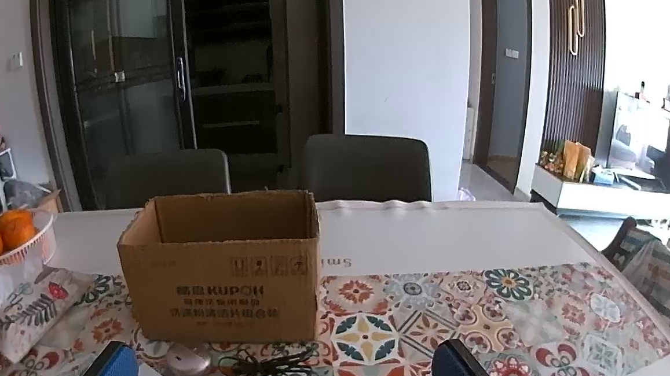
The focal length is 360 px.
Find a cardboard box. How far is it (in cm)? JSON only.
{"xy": [212, 266], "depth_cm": 38.6}
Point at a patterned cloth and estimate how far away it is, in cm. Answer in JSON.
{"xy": [553, 332], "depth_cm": 40.8}
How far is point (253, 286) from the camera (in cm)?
39.7
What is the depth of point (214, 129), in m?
1.880
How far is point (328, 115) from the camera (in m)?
1.612
